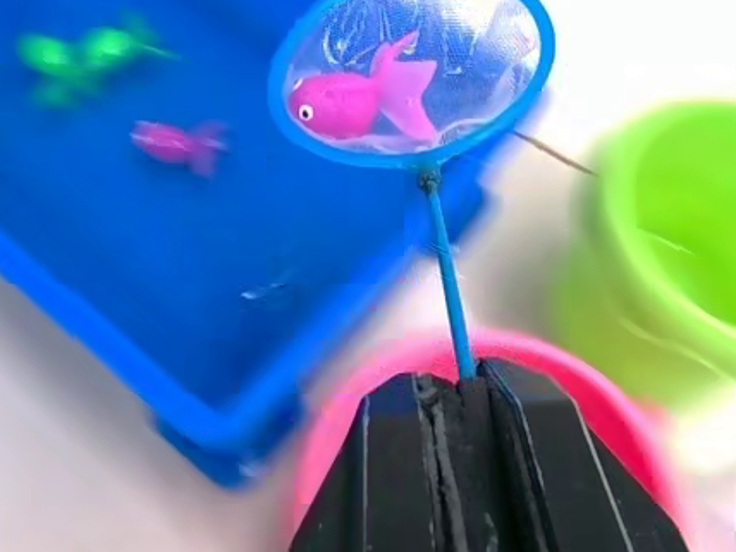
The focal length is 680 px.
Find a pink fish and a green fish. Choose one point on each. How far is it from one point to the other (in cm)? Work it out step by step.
Pink fish: at (337, 107), depth ≈ 17.3 cm
Green fish: at (112, 49), depth ≈ 30.8 cm
Difference across the image ≈ 14.1 cm
Depth difference = 30.8 - 17.3 = 13.5 cm
Distance = √(difference across the image² + depth difference²) = √(14.1² + 13.5²) = 19.5 cm
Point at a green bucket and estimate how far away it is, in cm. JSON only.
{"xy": [731, 255], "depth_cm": 29.9}
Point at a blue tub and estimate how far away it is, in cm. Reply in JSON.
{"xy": [203, 289], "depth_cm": 27.8}
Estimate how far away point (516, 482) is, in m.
0.066
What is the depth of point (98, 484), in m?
0.260
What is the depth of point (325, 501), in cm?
6.7
